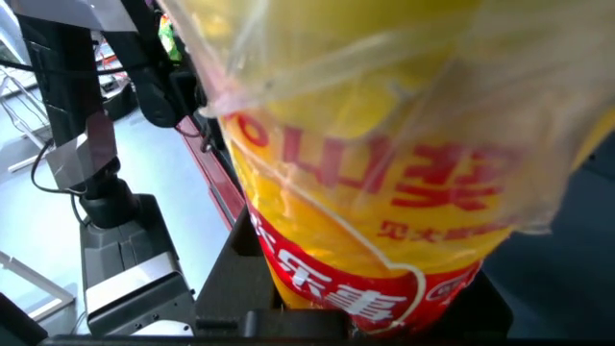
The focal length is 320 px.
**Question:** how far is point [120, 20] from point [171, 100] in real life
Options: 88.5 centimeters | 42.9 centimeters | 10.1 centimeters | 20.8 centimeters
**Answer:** 10.1 centimeters

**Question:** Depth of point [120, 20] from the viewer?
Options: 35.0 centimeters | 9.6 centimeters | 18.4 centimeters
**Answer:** 35.0 centimeters

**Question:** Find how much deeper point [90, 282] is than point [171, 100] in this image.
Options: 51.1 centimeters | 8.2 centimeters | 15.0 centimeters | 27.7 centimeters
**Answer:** 8.2 centimeters

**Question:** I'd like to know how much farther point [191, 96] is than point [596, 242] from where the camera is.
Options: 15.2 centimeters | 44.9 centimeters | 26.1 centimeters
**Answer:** 15.2 centimeters

